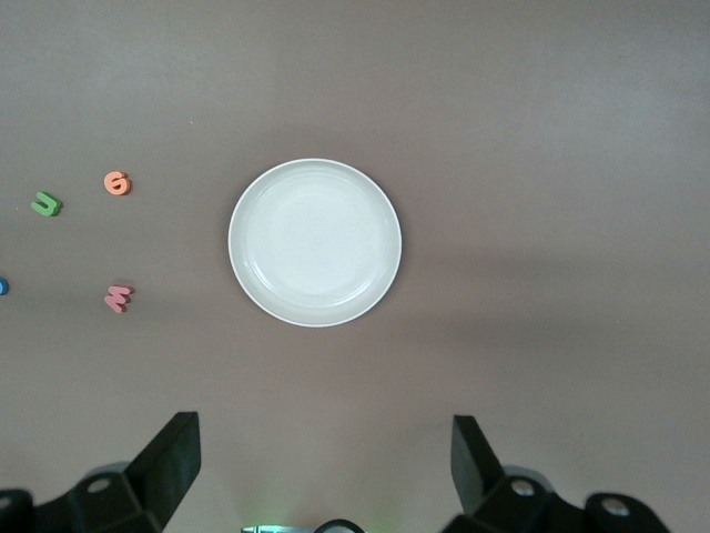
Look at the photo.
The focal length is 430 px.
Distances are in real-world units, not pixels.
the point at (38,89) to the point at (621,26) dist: 63.9 centimetres
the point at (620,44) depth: 46.5 centimetres
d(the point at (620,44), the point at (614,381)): 41.7 centimetres
